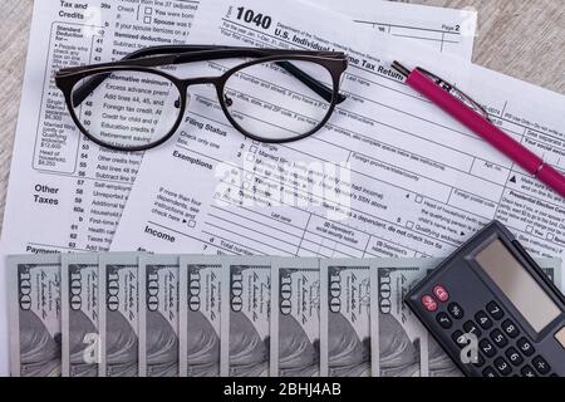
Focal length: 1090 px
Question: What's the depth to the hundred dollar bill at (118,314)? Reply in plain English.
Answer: 544 mm.

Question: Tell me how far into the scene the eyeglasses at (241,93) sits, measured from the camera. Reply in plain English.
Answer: I'd estimate 538 mm.

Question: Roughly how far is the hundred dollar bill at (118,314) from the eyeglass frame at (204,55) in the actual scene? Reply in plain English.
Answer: My estimate is 135 mm.

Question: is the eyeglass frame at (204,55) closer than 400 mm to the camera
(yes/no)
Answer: No

